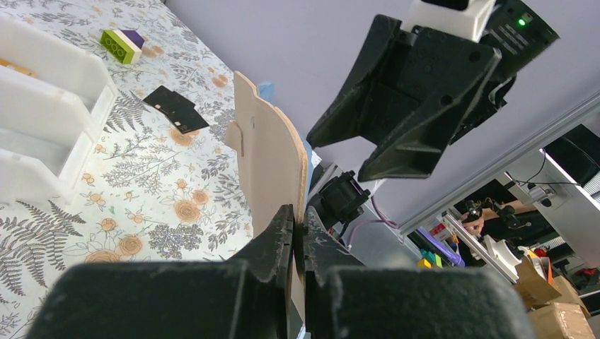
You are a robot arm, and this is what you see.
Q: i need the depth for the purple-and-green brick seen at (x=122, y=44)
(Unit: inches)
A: Looking through the camera, the purple-and-green brick seen at (x=122, y=44) is about 23.8 inches away.
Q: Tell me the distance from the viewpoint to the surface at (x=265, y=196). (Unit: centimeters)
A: Seen from the camera, the surface at (x=265, y=196) lies at a depth of 17.9 centimeters.
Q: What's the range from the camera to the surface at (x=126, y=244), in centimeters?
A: From the lens, the surface at (x=126, y=244) is about 39.4 centimeters away.
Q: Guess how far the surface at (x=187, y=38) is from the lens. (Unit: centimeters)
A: Measured from the camera, the surface at (x=187, y=38) is 85.8 centimeters away.
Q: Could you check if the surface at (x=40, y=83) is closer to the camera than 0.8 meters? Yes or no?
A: Yes
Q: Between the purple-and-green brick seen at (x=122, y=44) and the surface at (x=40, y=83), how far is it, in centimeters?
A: The distance of the surface at (x=40, y=83) from the purple-and-green brick seen at (x=122, y=44) is about 27.8 centimeters.
